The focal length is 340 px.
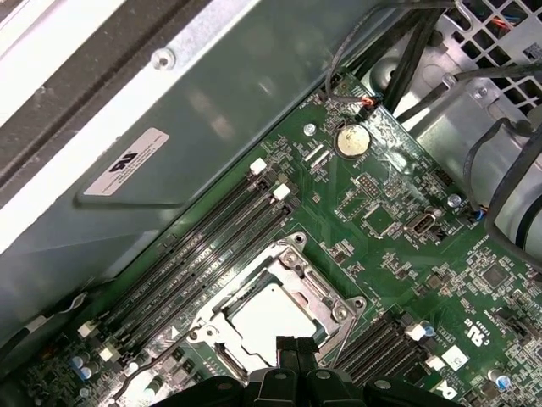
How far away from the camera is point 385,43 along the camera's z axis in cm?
22.4

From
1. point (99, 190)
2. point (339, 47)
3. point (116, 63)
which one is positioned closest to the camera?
point (116, 63)

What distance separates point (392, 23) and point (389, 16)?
2.0 cm

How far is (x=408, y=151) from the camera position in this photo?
210mm

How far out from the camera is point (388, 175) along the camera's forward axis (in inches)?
8.30

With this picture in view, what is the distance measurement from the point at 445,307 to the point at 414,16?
18.9cm

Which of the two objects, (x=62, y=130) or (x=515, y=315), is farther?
(x=515, y=315)

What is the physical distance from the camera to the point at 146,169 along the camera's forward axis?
12.2cm

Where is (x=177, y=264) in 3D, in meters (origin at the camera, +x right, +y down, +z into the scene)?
(-0.060, 0.037, 0.217)

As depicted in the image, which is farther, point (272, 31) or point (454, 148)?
point (454, 148)

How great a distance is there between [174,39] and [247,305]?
0.170 meters

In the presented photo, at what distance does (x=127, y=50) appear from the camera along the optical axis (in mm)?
66

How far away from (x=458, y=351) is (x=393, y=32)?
21.2 cm

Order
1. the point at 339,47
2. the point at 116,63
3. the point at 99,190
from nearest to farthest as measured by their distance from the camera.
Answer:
the point at 116,63
the point at 99,190
the point at 339,47

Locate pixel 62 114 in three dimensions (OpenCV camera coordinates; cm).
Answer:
(-4.2, -1.9, 6.7)

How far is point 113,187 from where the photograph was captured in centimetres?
11.4

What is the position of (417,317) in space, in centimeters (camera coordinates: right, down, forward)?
(9.3, 6.9, 21.1)

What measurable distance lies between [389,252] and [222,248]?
0.348 feet

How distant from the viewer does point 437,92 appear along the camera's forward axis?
0.729ft

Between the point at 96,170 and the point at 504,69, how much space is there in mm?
223

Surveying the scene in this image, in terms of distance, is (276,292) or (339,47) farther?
(276,292)

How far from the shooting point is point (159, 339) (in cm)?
22.0

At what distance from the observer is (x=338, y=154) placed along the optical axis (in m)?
0.212
